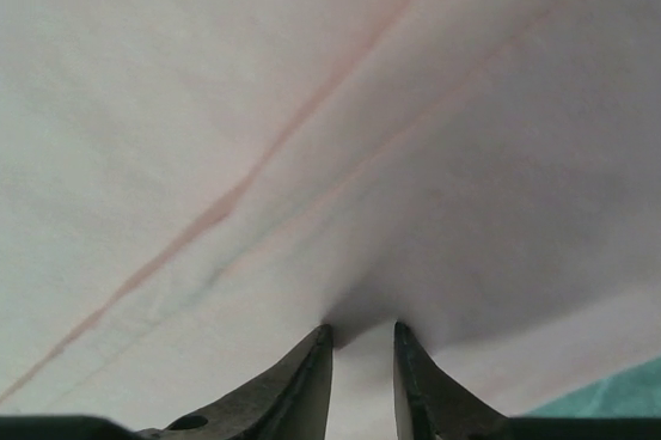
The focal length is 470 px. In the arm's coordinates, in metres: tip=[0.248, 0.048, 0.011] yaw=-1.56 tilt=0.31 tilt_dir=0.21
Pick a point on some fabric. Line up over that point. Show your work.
Fabric: at (510, 175)
Going straight down, the gripper lands at: (362, 335)
Error right in the image ≈ 0.040 m
Error up in the image ≈ 0.054 m
Image right, in the arm's axes = (cos(yaw), sin(yaw)) = (cos(-1.56), sin(-1.56)) = (0.011, -1.000)
Image up, in the arm's axes = (-sin(yaw), cos(yaw)) = (1.000, 0.011)
Move = error right × image right + error up × image up = 0.040 × (0.011, -1.000) + 0.054 × (1.000, 0.011) = (0.054, -0.039) m
New position = tip + move = (0.248, 0.048) + (0.054, -0.039) = (0.302, 0.009) m
Distance to move = √(0.054² + (-0.039)²) = 0.067 m
Lined up to begin with (within 0.02 m)? 0.067 ≥ 0.02, so no
